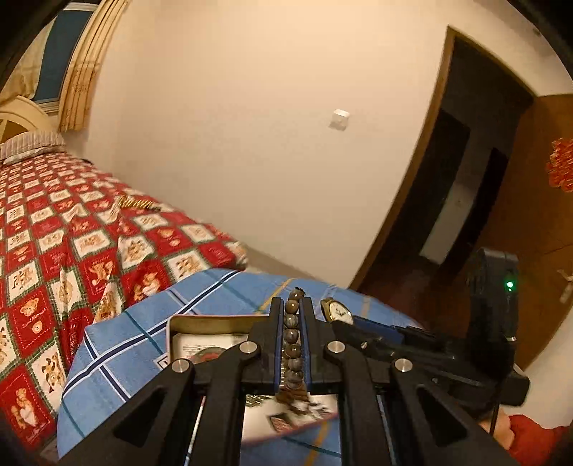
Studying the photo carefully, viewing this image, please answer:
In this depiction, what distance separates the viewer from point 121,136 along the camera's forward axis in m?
1.442

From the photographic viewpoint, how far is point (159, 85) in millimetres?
1177

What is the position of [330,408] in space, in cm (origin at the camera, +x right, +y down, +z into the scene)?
(5.1, 19.8, 21.4)

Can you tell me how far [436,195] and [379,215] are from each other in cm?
186.7

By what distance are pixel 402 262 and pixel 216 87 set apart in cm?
285.5

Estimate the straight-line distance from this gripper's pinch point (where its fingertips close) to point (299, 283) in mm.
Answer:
292

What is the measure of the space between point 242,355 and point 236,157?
1.361 meters

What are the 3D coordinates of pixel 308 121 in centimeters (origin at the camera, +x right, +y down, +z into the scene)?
(10.6, -69.2, 107.5)

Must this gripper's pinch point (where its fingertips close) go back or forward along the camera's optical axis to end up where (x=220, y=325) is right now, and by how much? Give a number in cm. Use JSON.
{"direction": "forward", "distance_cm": 12.2}

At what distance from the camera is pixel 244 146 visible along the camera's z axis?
1.221 m

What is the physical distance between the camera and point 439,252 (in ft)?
8.526

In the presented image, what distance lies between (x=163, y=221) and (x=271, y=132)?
92.6 cm

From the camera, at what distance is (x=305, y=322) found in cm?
10.2

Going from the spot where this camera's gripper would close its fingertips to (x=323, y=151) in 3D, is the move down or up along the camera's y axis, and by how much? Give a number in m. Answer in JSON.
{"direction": "up", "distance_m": 0.560}

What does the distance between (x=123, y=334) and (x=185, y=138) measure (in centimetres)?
150.5

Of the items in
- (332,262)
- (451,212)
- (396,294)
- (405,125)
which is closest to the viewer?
(405,125)

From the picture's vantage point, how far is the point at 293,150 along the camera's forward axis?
1.158 meters

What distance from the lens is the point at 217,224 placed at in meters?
1.478

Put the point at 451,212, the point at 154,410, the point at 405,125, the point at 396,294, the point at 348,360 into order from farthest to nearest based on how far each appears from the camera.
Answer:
the point at 451,212, the point at 396,294, the point at 405,125, the point at 348,360, the point at 154,410

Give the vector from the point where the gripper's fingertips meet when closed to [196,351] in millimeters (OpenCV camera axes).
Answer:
(-111, 91, 98)

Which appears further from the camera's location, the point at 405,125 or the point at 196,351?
the point at 405,125

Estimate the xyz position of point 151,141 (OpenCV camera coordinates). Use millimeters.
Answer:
(-1110, -851, 1379)

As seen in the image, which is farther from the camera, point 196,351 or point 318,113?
point 318,113

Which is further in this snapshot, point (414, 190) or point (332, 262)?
point (414, 190)

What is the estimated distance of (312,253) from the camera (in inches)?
53.91

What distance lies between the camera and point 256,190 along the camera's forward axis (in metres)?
1.306

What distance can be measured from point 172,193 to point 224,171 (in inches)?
20.47
